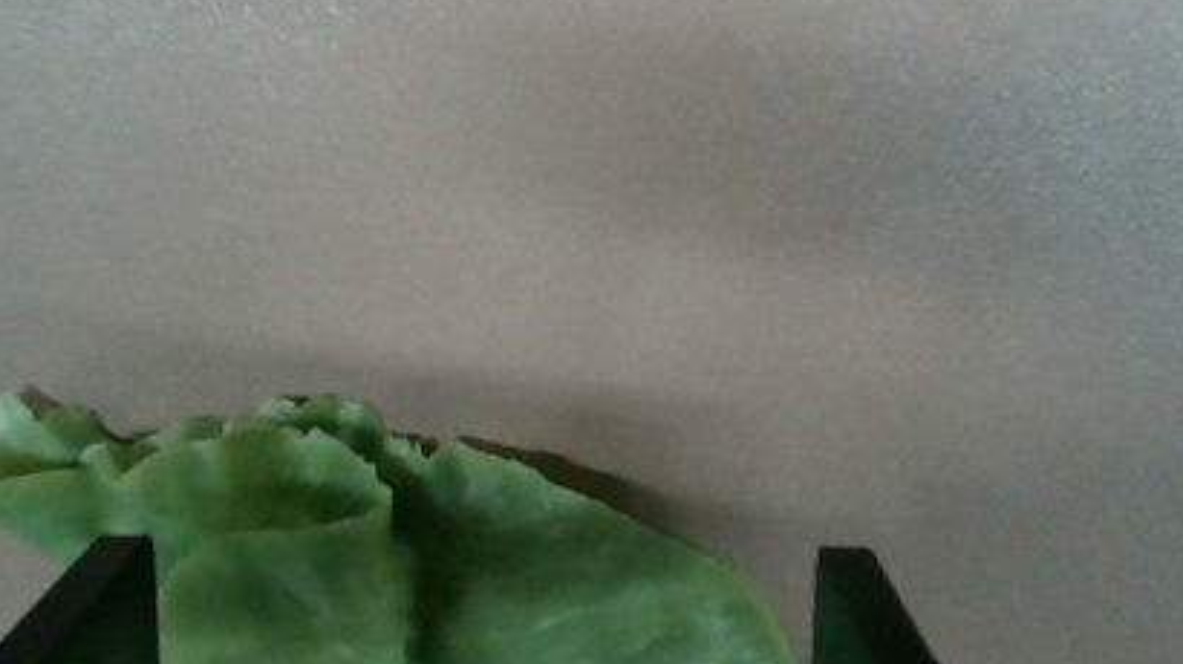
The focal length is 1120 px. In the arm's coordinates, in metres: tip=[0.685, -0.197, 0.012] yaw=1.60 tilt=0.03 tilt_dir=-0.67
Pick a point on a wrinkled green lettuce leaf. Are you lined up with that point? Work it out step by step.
Wrinkled green lettuce leaf: at (428, 653)
Going straight down, the gripper lands at: (493, 564)
Offset right in the image ≈ -0.010 m
Offset up in the image ≈ -0.016 m
Image right, in the arm's axes = (cos(yaw), sin(yaw)) = (cos(1.60), sin(1.60)) = (-0.029, 1.000)
Image up, in the arm's axes = (-sin(yaw), cos(yaw)) = (-1.000, -0.029)
Move = offset right * image right + offset up * image up = -0.010 * (-0.029, 1.000) + (-0.016) * (-1.000, -0.029) = (0.016, -0.010) m
Target = tip + move = (0.685, -0.197) + (0.016, -0.010) = (0.701, -0.207) m
Distance to move = sqrt(0.016^2 + (-0.010)^2) = 0.019 m
Lined up (within 0.02 m)? 0.019 < 0.02, so yes
